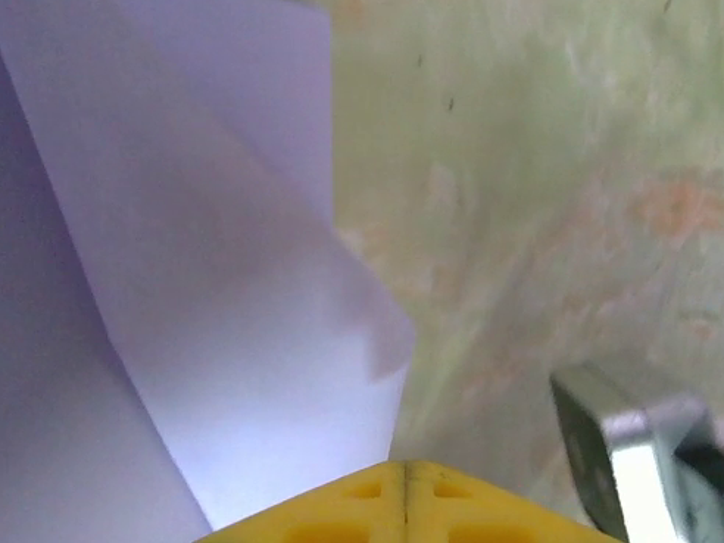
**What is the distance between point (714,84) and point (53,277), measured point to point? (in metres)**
0.356 metres.

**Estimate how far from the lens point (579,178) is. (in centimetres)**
22.2 centimetres.

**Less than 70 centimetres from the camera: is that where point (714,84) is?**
Yep.

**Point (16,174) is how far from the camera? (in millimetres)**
96 millimetres.

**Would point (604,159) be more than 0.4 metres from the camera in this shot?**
Nope.

